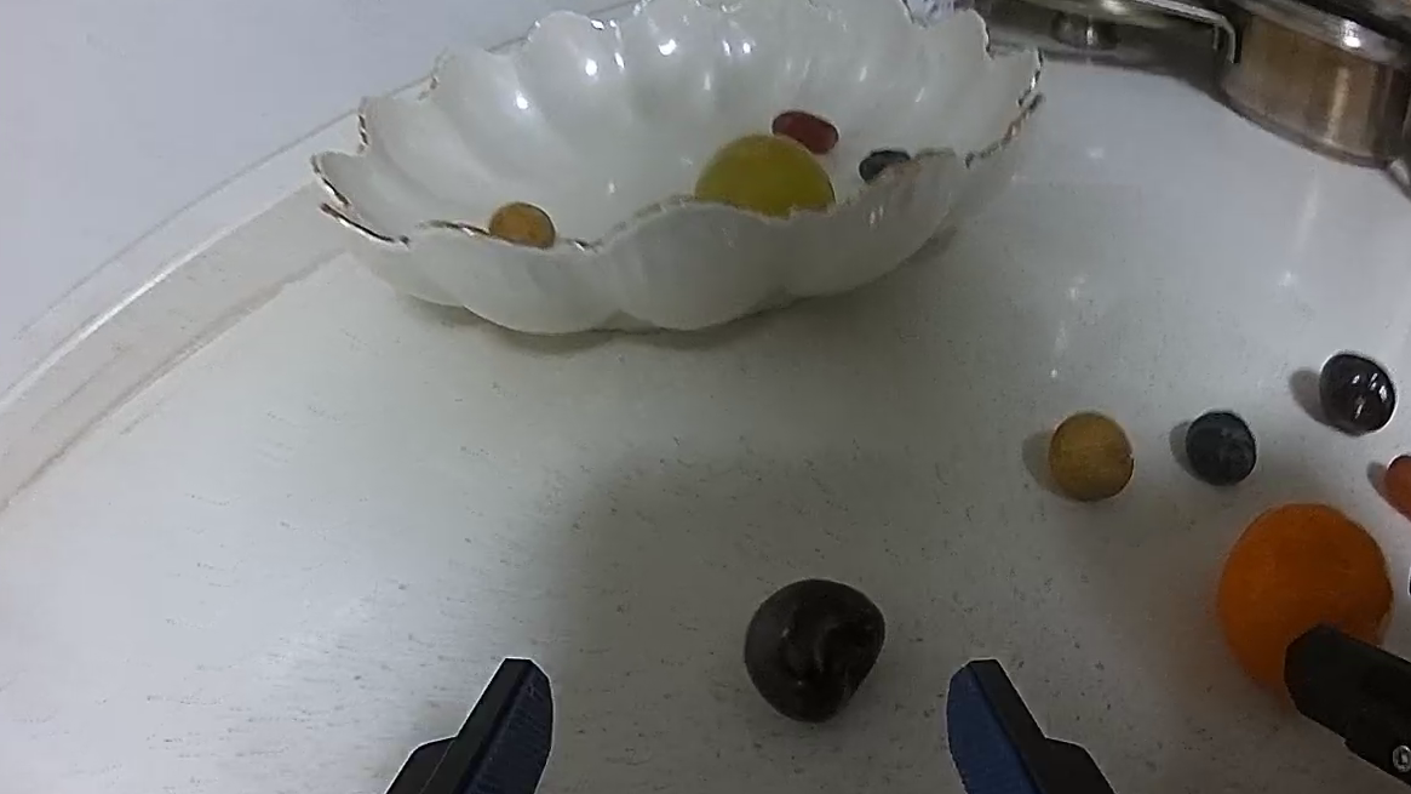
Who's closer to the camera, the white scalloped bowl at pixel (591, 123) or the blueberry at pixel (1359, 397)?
blueberry

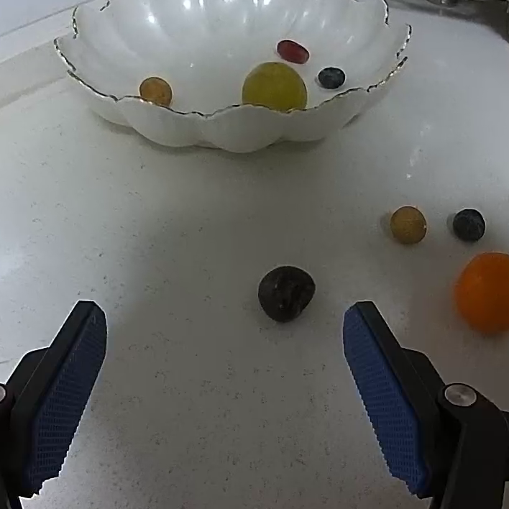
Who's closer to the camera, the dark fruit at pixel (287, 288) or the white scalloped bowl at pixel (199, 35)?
dark fruit

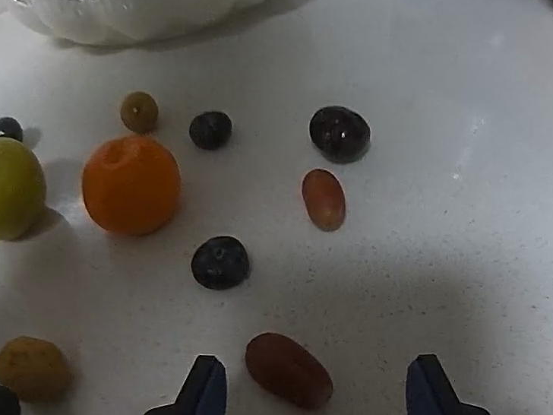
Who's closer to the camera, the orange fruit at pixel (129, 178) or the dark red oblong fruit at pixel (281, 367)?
dark red oblong fruit

